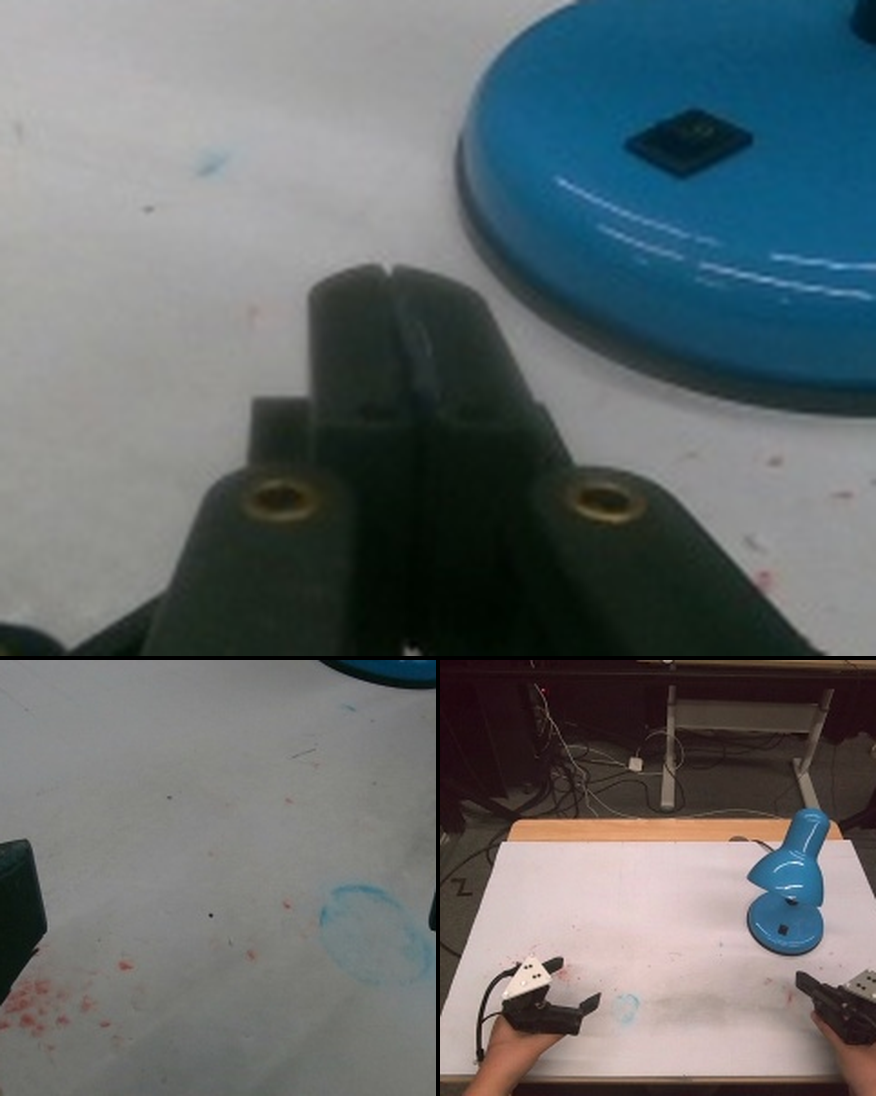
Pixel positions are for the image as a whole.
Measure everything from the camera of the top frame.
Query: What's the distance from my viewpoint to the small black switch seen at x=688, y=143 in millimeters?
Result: 200
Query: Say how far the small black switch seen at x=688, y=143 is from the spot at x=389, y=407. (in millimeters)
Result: 136
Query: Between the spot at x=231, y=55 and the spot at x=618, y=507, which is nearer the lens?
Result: spot at x=618, y=507
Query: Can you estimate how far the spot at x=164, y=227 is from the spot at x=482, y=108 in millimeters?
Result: 79
